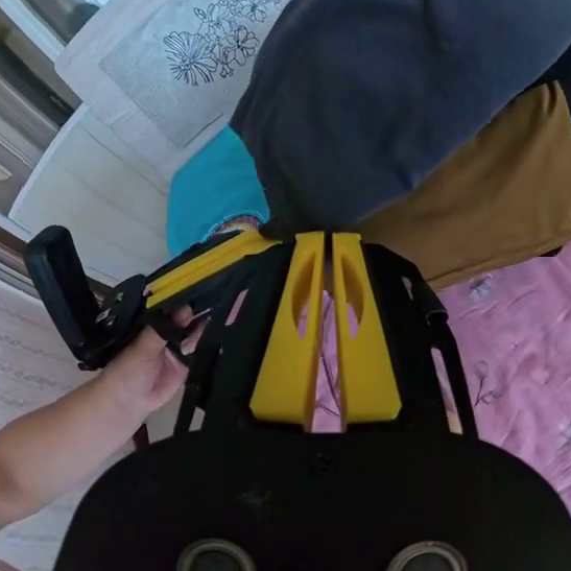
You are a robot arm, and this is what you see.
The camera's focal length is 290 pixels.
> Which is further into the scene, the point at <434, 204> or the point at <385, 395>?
the point at <434, 204>
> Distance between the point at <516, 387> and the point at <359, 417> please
29.1 cm
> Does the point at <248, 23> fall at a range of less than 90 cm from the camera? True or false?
true
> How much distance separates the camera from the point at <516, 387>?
23.7 cm
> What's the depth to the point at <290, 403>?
6.6 cm
